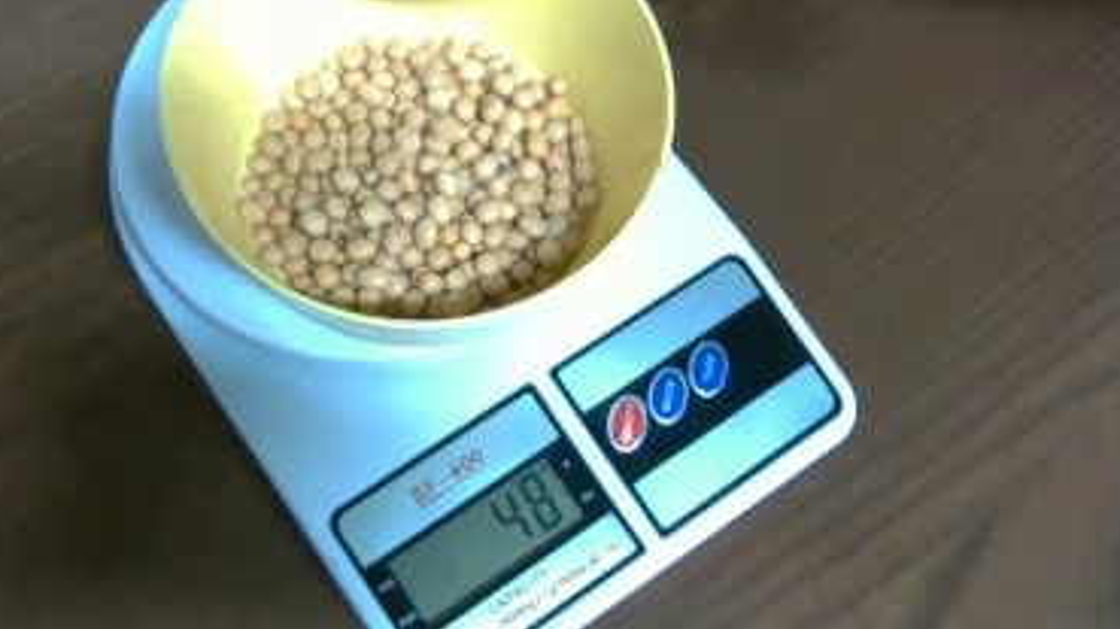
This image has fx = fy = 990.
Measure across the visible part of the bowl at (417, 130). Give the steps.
True size: about 11.7 cm
Edge pixels: (161, 100), (661, 160)
Apparent size = sqrt((661 - 161)^2 + (160 - 100)^2) = 504 px
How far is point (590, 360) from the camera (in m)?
0.277
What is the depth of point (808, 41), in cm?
33.5
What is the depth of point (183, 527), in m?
0.284
